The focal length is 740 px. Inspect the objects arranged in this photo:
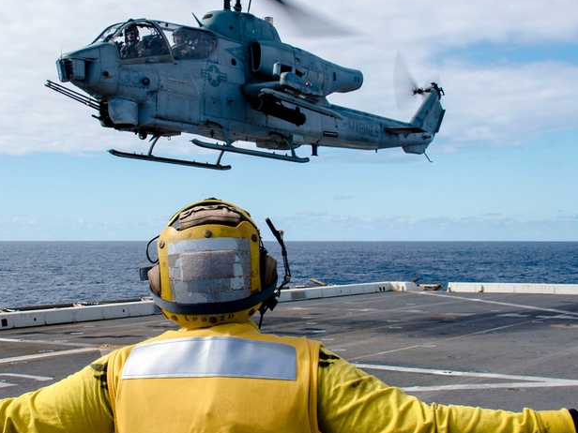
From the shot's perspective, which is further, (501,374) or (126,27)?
(126,27)

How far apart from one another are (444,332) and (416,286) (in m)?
15.5

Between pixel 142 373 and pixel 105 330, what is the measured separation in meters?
15.5

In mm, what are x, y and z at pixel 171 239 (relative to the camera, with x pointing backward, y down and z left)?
(-2756, 86, 443)

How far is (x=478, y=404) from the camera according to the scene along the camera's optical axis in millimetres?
9418

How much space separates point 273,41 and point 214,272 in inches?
737

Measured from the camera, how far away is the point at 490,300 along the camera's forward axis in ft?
89.4

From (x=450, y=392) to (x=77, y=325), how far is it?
36.4ft

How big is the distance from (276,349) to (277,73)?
712 inches

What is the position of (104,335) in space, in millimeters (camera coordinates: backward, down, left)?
(-16451, 2668, 4144)

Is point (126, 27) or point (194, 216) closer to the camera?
point (194, 216)

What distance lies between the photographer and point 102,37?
56.2ft

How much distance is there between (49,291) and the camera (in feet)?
197

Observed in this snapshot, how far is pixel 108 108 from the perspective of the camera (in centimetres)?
1720

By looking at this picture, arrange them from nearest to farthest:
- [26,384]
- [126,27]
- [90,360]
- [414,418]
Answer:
[414,418], [26,384], [90,360], [126,27]

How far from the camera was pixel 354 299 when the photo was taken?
90.1 ft

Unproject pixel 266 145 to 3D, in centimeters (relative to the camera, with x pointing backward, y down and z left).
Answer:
(-2211, -213, 67)

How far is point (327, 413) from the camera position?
8.10 ft

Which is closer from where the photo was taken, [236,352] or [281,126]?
[236,352]

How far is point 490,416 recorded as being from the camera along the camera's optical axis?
247 centimetres

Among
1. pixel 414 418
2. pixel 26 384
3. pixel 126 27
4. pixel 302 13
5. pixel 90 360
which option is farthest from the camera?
pixel 302 13

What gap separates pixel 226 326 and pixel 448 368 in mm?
10172

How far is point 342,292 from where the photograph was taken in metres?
29.2
